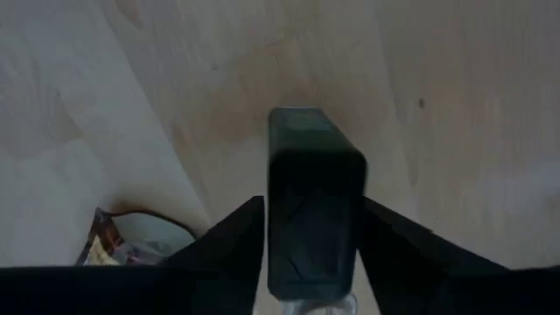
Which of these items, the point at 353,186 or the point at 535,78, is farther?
the point at 535,78

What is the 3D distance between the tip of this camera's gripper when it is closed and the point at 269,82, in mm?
78

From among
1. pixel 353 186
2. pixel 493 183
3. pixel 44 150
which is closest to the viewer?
pixel 353 186

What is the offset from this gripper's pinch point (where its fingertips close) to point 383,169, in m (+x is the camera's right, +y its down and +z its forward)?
(0.053, -0.012, 0.069)

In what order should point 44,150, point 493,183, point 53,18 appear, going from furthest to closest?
1. point 493,183
2. point 44,150
3. point 53,18

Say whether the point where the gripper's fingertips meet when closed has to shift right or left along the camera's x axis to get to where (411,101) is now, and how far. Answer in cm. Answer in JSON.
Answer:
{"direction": "right", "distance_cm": 6.5}

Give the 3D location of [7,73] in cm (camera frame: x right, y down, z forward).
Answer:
(-14.0, -4.4, 14.4)

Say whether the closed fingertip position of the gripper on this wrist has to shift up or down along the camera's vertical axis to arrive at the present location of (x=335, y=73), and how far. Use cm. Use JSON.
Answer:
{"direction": "up", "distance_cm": 6.6}

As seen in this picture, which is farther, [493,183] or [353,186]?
[493,183]

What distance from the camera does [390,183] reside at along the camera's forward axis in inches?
7.14

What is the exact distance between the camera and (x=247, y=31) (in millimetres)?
146

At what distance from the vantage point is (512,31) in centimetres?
15.5

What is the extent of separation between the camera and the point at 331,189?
8.8 centimetres

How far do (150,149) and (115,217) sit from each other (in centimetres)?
4.4

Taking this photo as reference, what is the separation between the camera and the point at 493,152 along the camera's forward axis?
0.179m

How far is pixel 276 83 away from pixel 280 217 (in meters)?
0.088

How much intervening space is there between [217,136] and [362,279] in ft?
0.479

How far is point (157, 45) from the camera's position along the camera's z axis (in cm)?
14.5

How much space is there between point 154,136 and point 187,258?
11.8 centimetres

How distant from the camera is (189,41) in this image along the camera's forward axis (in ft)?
0.477

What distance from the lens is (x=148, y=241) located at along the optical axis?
16.3 cm

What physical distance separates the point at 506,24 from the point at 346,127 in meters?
0.102

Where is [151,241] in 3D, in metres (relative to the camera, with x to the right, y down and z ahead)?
(-0.075, 0.048, 0.164)

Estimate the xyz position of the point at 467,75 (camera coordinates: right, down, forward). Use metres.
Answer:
(0.107, -0.048, 0.162)

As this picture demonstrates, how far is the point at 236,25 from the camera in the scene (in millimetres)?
145

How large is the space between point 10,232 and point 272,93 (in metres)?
0.182

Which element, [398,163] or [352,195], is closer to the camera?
[352,195]
